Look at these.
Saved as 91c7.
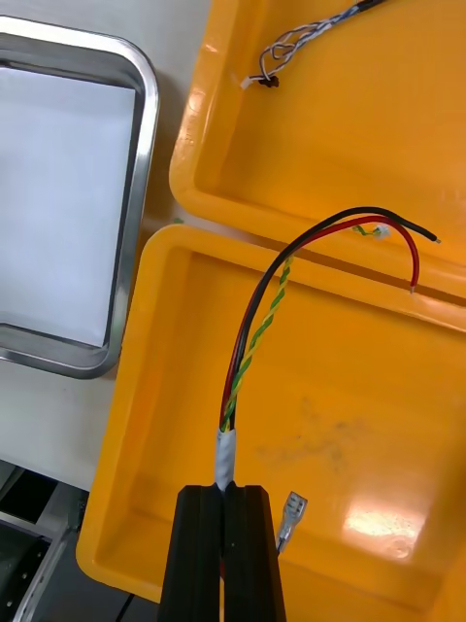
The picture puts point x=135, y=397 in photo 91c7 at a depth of 283 mm.
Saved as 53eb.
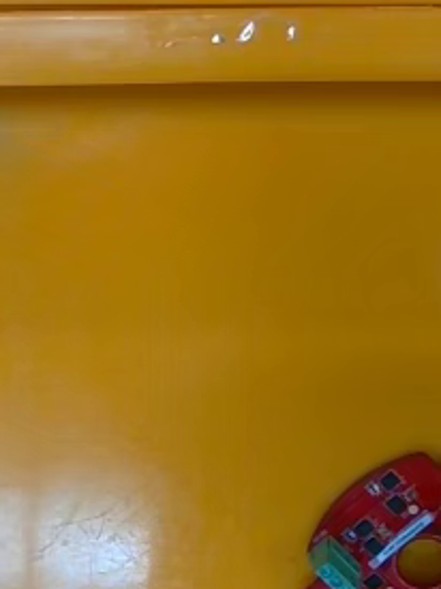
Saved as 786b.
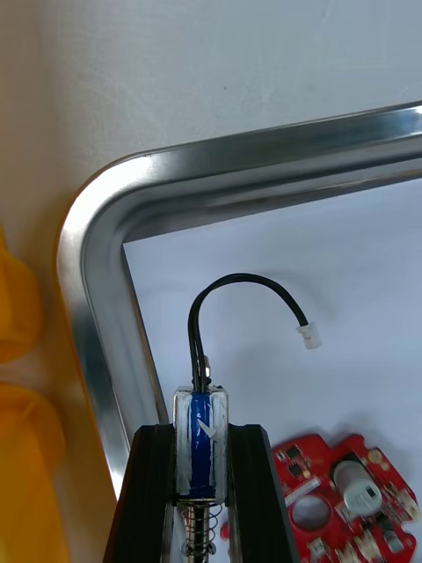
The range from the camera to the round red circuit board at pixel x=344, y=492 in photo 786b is 150 mm.
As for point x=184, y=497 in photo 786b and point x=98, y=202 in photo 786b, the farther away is point x=98, y=202 in photo 786b.
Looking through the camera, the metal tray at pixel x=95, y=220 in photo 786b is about 120 mm away.
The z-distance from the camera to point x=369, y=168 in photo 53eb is 247 mm.
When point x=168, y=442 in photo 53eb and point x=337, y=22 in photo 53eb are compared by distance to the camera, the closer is point x=337, y=22 in photo 53eb.
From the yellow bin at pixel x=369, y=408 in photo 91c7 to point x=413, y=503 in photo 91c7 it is 101 mm.
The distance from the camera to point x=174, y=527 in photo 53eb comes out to 288 mm.
